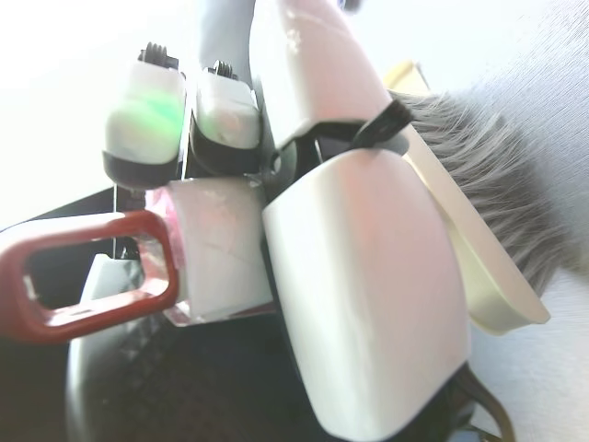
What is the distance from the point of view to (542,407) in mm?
246

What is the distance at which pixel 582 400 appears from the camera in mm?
203

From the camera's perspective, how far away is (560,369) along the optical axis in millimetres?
212

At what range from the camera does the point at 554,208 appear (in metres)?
0.17

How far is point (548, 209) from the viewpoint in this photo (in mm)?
169

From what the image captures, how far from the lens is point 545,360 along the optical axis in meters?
0.22

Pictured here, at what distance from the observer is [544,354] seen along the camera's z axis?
0.22m

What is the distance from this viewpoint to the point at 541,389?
0.24m
